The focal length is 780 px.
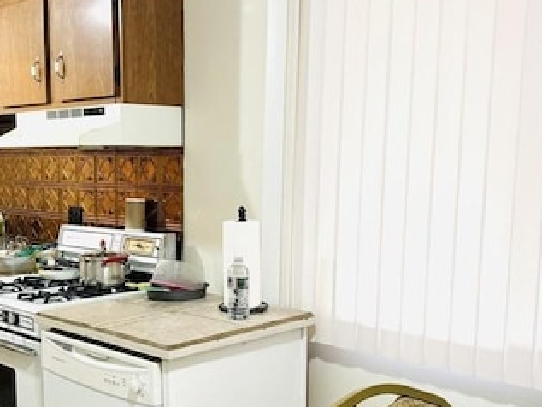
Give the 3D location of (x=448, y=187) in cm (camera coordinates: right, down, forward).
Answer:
(51, -4, 236)

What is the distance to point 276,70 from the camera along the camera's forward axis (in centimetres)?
278

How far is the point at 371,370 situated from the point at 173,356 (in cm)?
79

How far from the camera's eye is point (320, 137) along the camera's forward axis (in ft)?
8.76

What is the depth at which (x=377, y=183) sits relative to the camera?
2525 mm

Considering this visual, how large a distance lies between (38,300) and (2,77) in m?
1.19

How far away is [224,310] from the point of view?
2647mm

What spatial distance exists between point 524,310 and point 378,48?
0.90m

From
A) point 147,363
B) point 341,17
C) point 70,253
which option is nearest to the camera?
point 147,363

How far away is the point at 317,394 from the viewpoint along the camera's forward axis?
280cm

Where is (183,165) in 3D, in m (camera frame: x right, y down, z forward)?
(-0.36, -0.16, 3.23)

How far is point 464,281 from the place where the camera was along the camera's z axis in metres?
2.33

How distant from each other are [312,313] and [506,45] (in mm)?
1038

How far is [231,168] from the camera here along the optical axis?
304 cm

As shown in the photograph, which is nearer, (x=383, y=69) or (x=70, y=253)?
(x=383, y=69)

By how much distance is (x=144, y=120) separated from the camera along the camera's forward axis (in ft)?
9.90

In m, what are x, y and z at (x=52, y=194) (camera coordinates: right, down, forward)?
(-1.13, -0.05, 3.95)

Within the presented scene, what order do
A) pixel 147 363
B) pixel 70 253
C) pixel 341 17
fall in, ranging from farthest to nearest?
pixel 70 253, pixel 341 17, pixel 147 363

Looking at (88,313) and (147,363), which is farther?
(88,313)

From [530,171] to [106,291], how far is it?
1.65 m

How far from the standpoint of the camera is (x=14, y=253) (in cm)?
367

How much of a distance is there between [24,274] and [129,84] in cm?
112

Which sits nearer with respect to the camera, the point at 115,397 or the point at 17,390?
the point at 115,397
